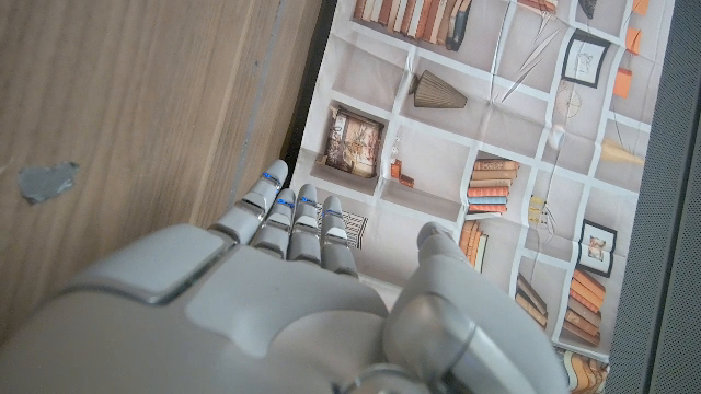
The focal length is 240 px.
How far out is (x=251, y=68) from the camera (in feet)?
0.93

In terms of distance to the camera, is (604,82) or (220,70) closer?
(220,70)

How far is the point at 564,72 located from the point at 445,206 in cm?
42.8

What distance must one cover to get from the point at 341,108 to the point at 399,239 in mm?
300

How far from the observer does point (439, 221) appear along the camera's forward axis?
1.828 feet

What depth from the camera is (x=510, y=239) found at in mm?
575

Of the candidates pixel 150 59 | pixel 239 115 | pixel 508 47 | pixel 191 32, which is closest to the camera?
pixel 150 59

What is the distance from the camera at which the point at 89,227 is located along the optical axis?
13.8 centimetres

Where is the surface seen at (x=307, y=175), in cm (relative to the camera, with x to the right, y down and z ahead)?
(-9.9, -5.9, 52.1)

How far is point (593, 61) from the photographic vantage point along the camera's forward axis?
59.8 centimetres

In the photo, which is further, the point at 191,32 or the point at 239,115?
the point at 239,115

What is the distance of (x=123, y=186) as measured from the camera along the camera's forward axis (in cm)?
15.3

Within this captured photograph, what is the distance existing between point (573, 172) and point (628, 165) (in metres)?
0.15

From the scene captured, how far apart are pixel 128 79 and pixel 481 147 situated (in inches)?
24.49

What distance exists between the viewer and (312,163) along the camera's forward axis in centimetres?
52.0

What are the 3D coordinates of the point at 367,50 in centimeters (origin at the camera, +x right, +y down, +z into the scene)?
(3.1, -32.2, 54.8)

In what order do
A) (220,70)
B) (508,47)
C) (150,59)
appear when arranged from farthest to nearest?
(508,47) → (220,70) → (150,59)

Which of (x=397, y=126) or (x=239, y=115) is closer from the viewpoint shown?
(x=239, y=115)

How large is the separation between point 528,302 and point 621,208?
328mm

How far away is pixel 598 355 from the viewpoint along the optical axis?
59.8 centimetres

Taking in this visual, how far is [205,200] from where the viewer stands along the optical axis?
0.26m

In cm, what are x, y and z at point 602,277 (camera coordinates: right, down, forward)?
(61.3, 16.4, 59.8)

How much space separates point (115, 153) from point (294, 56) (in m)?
0.37
